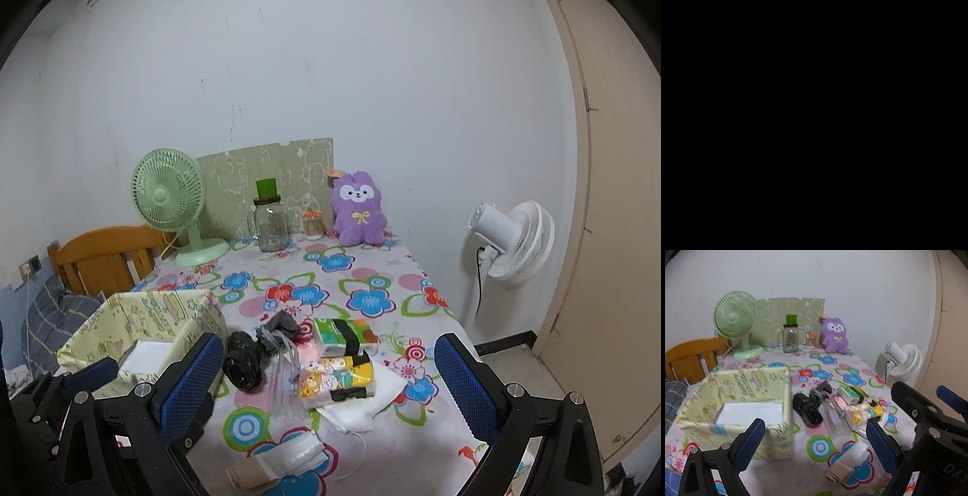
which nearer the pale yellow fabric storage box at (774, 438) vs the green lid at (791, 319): The pale yellow fabric storage box.
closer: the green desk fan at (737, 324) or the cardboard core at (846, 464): The cardboard core.
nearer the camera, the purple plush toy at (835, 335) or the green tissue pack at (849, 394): The green tissue pack.
